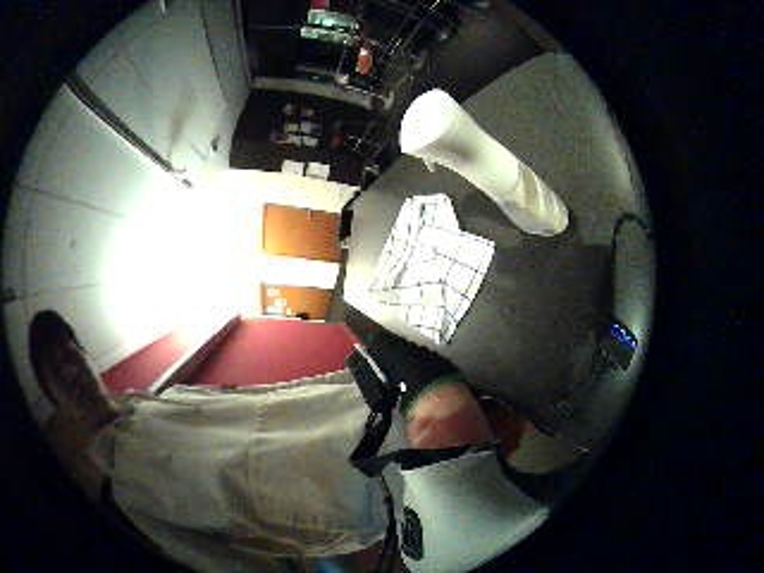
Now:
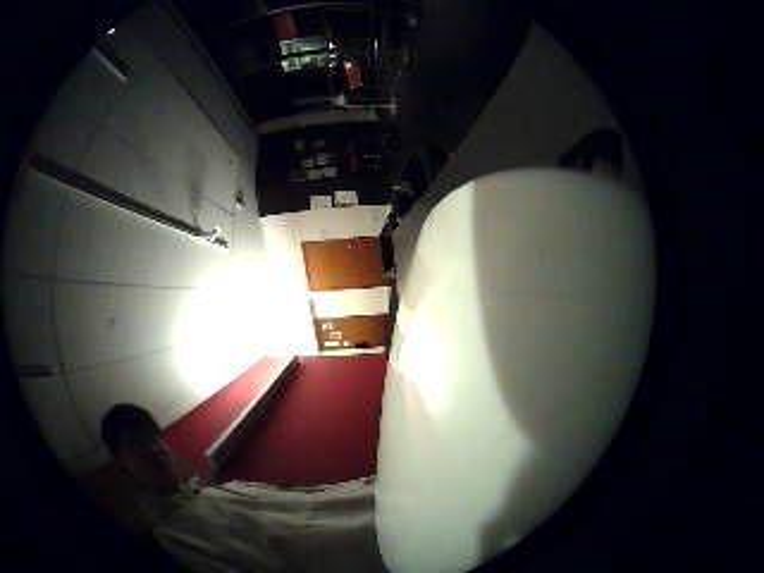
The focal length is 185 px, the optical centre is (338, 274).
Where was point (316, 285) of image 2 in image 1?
[269, 248]
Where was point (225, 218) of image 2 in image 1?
[197, 161]
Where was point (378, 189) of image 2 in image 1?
[351, 171]
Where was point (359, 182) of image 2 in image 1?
[334, 159]
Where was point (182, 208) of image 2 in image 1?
[161, 141]
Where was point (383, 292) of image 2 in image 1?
[331, 268]
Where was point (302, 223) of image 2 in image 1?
[268, 184]
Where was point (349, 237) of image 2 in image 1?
[312, 208]
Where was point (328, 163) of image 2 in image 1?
[310, 133]
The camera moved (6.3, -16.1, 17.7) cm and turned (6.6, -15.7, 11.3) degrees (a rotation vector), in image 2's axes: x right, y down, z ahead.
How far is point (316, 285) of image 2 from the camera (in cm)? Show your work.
Match in image 1: (269, 248)
Lens distortion: small
Without the rotation = (269, 248) rotated by (-6.6, 15.7, -11.3) degrees = (321, 279)
Parallax in y = 279 - 285 = -6 px, too small to triangulate
Depth: about 442.9 cm
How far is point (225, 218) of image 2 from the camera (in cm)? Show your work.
Match in image 1: (197, 161)
Lens distortion: too large to triangulate
Depth: about 280.7 cm
